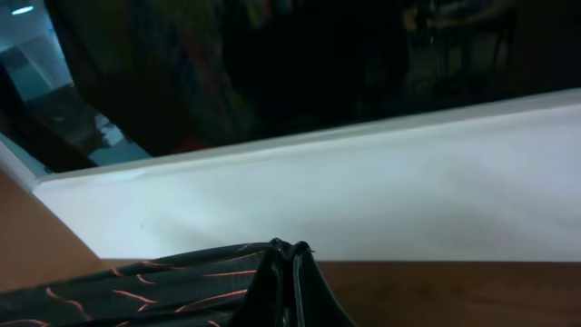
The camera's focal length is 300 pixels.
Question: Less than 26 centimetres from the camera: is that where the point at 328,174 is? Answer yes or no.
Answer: no

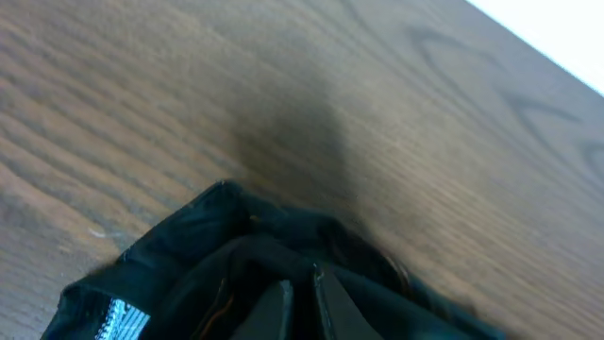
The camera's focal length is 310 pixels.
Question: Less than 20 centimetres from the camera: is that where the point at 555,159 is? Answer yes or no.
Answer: no

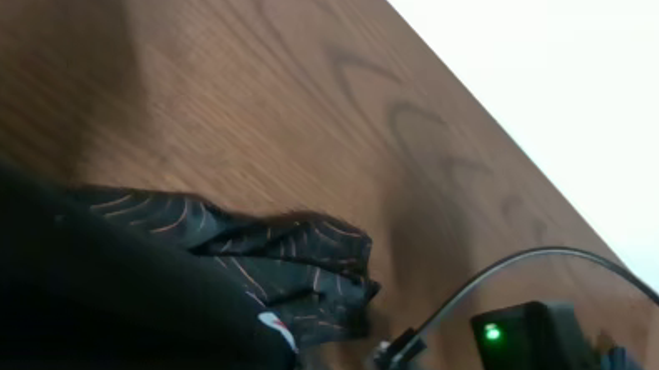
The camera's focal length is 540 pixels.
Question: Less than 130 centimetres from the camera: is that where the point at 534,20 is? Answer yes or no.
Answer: yes

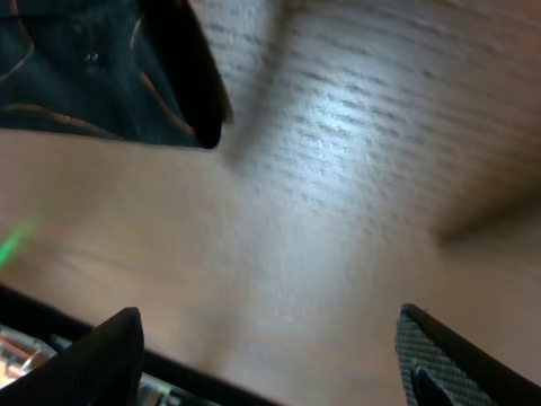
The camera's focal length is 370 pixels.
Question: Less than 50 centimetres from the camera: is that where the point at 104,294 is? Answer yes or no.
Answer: yes

